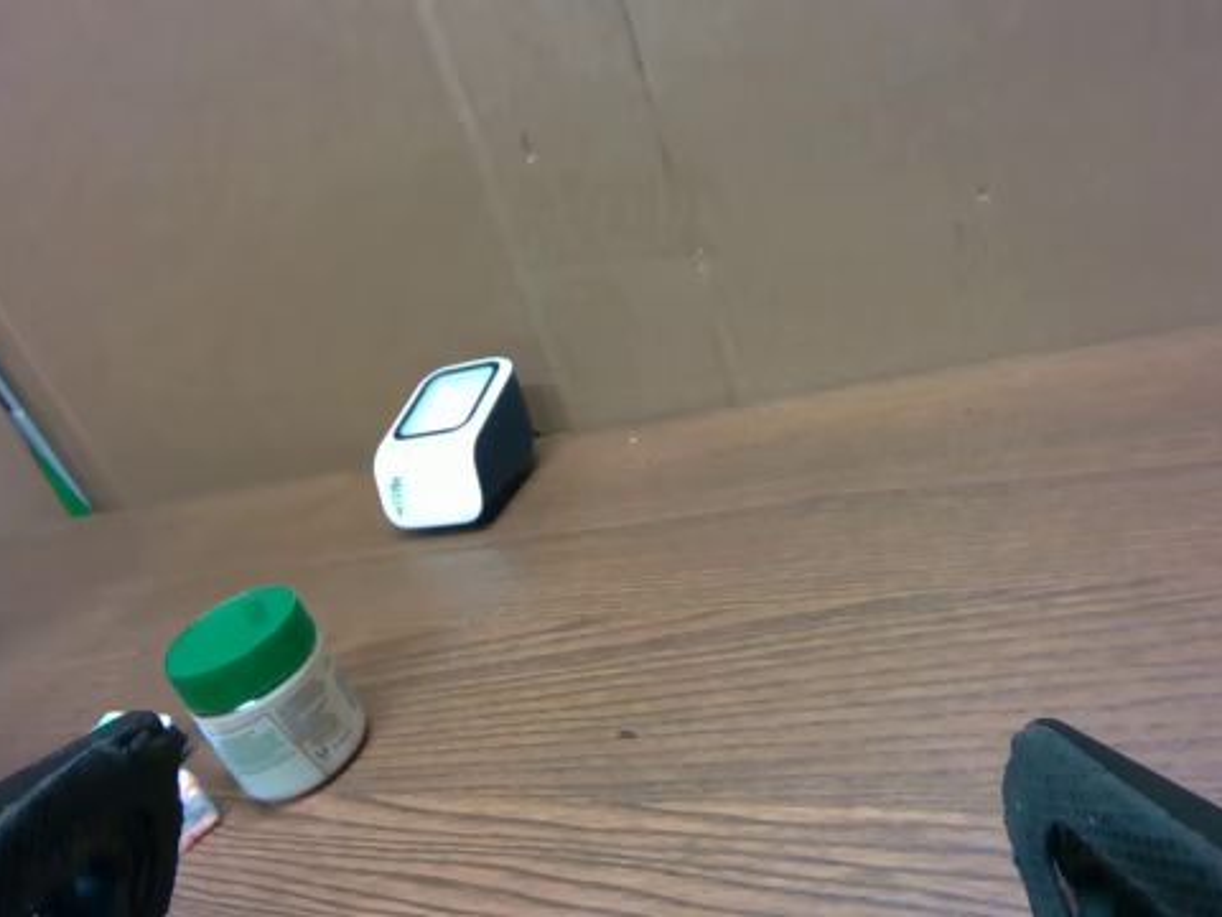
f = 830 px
The true length of the jar at pixel (250,671), not its pixel size, is 10.0 centimetres.
Seen from the camera, the jar at pixel (250,671) lies at a depth of 36.6 centimetres.
